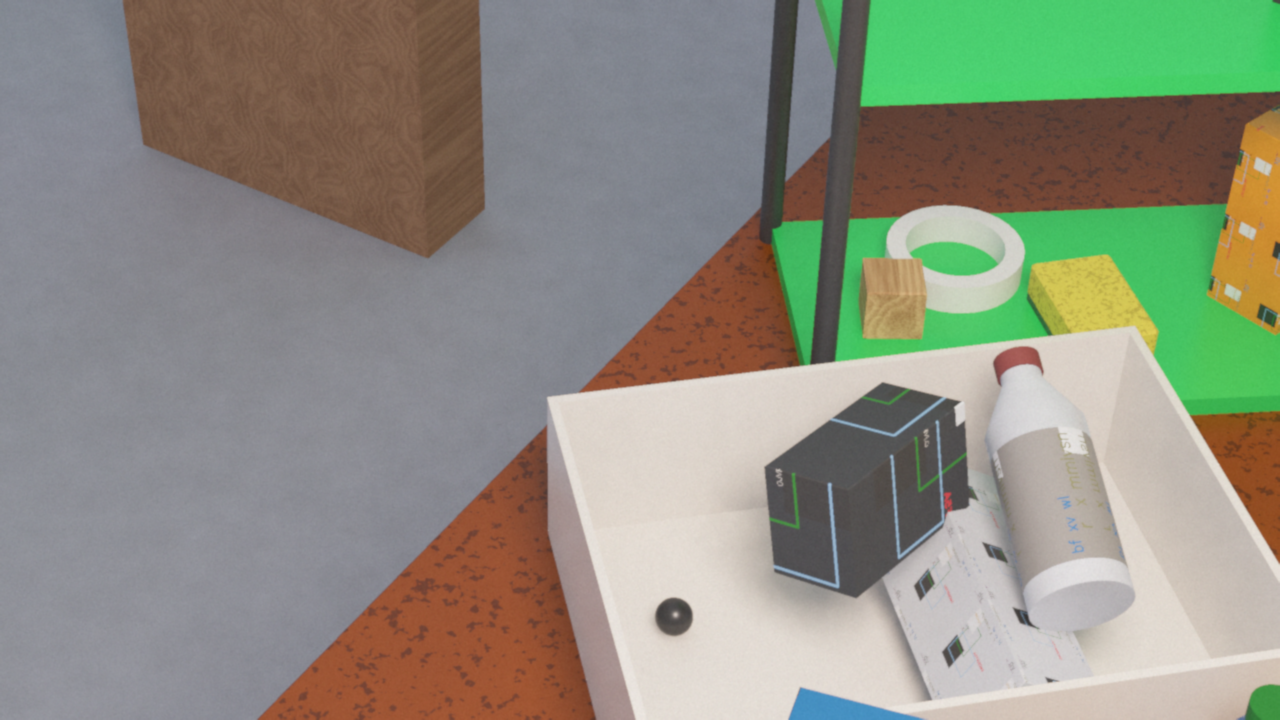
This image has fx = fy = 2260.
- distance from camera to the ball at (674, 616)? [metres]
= 1.43
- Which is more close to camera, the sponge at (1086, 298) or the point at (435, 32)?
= sponge at (1086, 298)
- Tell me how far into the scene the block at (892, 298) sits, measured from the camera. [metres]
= 1.64
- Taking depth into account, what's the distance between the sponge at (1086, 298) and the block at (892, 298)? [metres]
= 0.14
